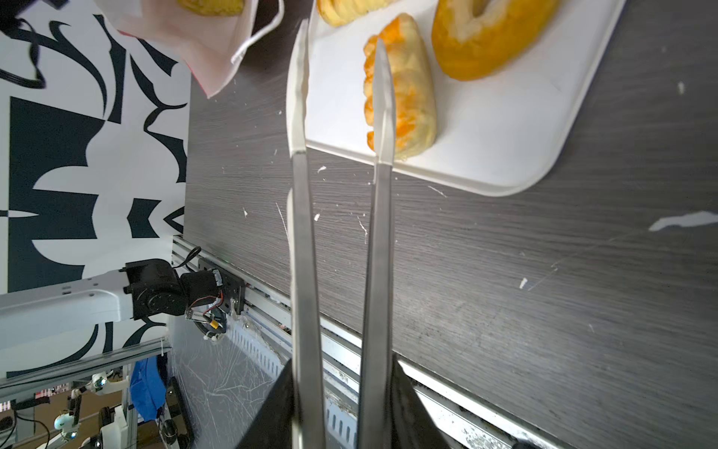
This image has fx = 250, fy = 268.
Input: With the least rotation, the arm should get the white plastic tray at column 507, row 116 off the edge of the image. Should the camera yaw right or left?
(A) left
(B) right
Output: (A) left
Input: If someone wants to set a spoon beside the pale twisted pastry at column 400, row 36 on the side opposite the gripper, which side, left or right, in the camera's view should they use?
(A) left
(B) right
Output: (B) right
